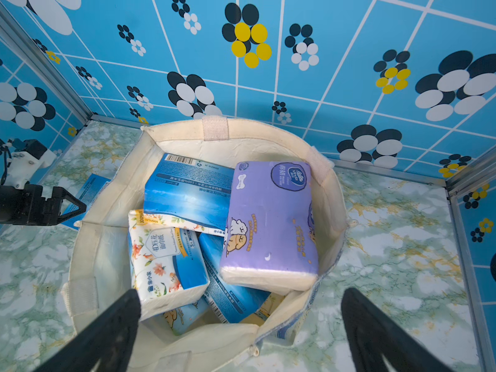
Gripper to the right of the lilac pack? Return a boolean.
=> false
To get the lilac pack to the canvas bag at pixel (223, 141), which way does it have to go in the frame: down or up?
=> up
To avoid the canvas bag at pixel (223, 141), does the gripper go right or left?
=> right
